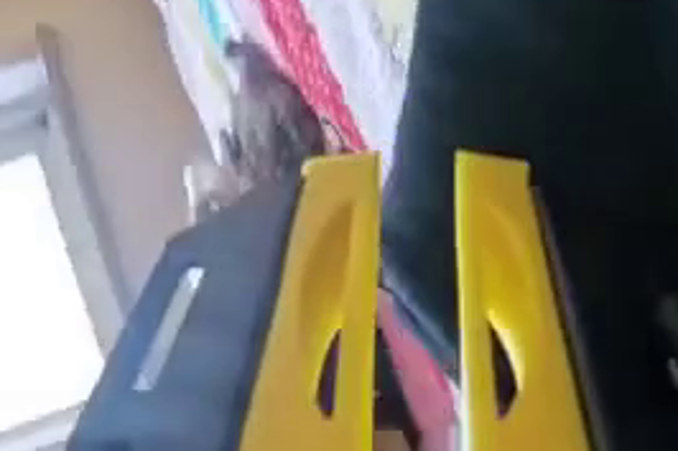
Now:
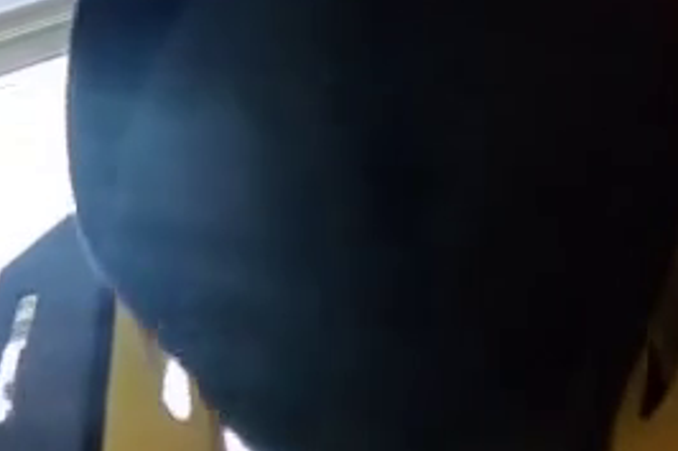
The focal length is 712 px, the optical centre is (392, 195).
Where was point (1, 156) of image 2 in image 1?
out of view
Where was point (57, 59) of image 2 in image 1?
out of view
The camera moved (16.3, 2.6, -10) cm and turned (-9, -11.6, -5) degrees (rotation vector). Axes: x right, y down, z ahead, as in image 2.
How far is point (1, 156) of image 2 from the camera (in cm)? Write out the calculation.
Match in image 1: out of view, so can't triangulate
Depth by eye ≈ 190.1 cm
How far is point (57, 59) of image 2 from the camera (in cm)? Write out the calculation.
Match in image 1: out of view, so can't triangulate
Depth by eye ≈ 196.9 cm
